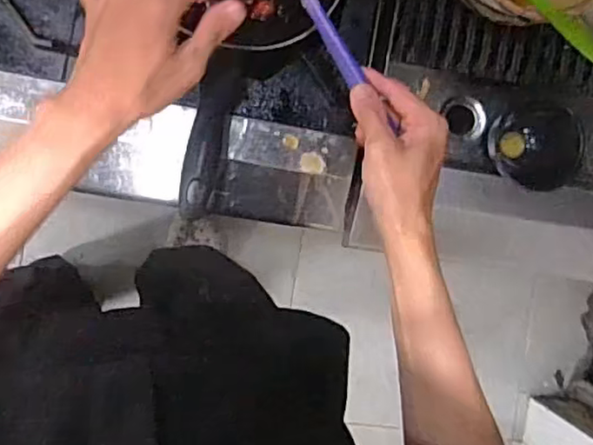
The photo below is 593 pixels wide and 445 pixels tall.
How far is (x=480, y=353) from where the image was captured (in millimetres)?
1715

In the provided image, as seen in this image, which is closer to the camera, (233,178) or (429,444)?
(429,444)

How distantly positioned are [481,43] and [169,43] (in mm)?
385

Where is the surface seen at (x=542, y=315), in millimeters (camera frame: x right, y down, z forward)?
(661, 248, 1743)

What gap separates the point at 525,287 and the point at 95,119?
4.979 feet

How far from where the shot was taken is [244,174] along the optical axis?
2.193ft

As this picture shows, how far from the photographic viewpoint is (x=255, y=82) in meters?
0.652

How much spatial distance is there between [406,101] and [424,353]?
18.8 centimetres

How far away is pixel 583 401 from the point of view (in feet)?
5.912

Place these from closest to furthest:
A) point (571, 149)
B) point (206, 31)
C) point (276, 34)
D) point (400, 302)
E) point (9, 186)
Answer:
point (9, 186) → point (206, 31) → point (400, 302) → point (276, 34) → point (571, 149)

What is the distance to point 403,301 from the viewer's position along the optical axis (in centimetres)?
48.1

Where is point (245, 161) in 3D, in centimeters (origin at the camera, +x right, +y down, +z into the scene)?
(-5.3, -6.5, 66.3)

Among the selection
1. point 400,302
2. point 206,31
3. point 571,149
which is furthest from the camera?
point 571,149

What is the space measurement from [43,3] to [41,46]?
0.139 feet

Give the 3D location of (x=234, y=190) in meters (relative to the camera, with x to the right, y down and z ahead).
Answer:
(-0.065, -0.034, 0.671)

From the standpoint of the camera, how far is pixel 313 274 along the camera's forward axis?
1559 mm

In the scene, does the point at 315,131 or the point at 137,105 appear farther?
the point at 315,131

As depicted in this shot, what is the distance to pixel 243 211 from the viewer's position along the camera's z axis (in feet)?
2.240

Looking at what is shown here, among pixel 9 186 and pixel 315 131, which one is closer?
pixel 9 186

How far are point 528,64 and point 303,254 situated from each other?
93.6 cm

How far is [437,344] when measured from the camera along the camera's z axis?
473 millimetres

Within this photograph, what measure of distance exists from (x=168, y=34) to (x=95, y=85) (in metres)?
0.060

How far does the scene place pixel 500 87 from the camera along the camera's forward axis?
0.701 m
